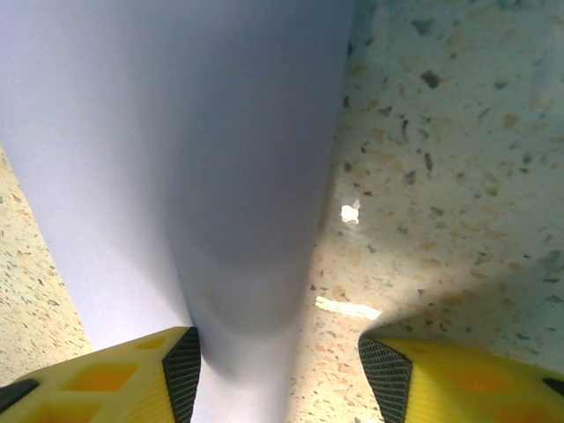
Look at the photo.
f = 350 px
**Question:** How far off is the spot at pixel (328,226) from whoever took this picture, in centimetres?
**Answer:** ~7 cm.

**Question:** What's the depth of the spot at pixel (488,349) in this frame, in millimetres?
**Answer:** ~76 mm.

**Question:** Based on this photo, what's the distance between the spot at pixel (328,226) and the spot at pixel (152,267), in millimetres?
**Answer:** ~58 mm.

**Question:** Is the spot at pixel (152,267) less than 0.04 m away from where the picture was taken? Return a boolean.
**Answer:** False

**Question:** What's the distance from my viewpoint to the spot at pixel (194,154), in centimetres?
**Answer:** ~7 cm.

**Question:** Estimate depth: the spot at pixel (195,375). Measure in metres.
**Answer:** ~0.09 m.

